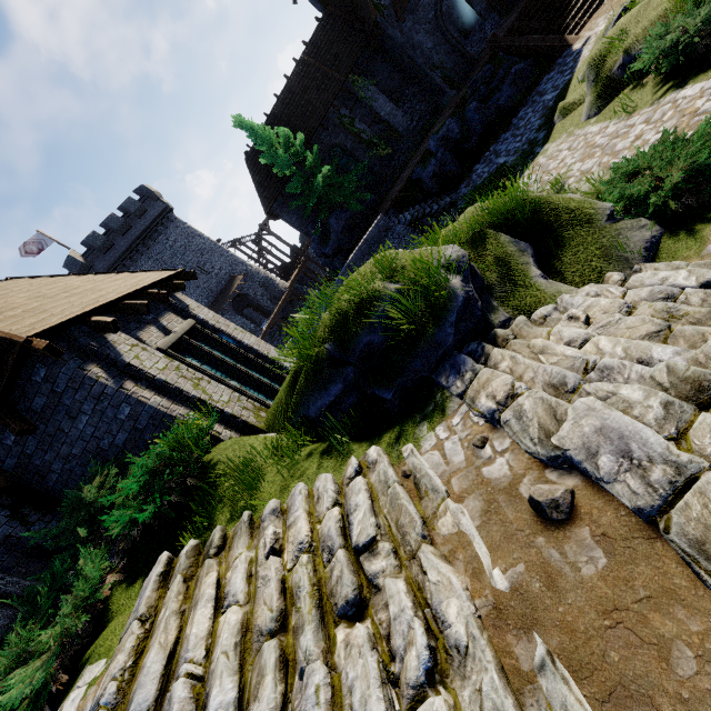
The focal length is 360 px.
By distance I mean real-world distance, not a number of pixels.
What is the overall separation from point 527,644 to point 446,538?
997 millimetres

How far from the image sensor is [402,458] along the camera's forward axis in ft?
14.2

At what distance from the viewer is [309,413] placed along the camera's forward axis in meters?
6.12

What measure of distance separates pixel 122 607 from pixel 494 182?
16423mm

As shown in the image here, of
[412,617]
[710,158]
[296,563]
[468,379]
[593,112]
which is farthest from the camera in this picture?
[593,112]

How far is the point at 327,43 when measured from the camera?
22.3 meters

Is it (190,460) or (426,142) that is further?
(426,142)

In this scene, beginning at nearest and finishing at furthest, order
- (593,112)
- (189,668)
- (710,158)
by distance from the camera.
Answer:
(189,668) < (710,158) < (593,112)

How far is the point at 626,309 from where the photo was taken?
4.12 meters

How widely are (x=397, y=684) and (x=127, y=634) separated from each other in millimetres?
2856

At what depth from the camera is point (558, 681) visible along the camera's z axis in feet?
6.34

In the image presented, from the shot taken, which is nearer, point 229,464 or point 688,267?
point 688,267

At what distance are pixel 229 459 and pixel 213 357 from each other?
4580mm

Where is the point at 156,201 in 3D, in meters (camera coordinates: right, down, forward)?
(-20.05, -15.47, 35.75)

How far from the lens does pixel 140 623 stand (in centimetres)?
359

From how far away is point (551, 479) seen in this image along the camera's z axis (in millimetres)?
2795

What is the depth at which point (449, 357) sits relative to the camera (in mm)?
4898

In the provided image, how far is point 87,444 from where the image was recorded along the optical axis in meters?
6.93

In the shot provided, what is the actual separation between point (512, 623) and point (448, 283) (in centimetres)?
392

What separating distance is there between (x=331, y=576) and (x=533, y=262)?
213 inches

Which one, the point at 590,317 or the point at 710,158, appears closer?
the point at 590,317

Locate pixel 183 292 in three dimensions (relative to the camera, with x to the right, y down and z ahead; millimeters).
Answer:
(-16898, -6180, 35000)

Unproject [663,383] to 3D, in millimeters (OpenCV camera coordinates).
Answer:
(2424, 223, 2795)
